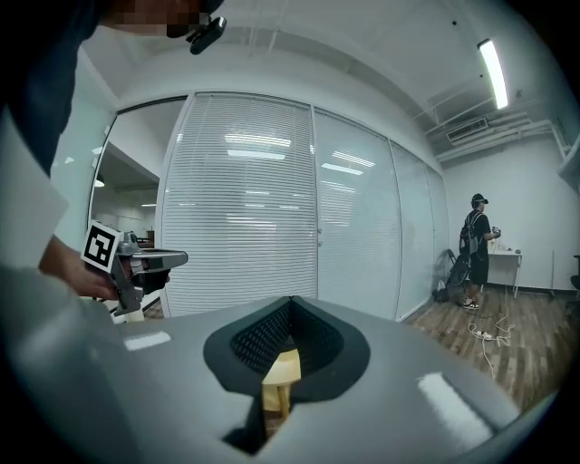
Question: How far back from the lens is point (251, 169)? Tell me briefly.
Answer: Looks like 92.6 centimetres.

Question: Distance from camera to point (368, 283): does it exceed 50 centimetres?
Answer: Yes

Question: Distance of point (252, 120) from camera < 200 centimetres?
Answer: Yes

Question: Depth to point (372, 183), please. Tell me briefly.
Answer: 122.9 centimetres.

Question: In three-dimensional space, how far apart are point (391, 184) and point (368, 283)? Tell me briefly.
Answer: 111.7 centimetres or so.

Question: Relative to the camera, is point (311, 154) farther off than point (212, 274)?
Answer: Yes

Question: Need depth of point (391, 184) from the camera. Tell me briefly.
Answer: The depth is 132.0 centimetres.

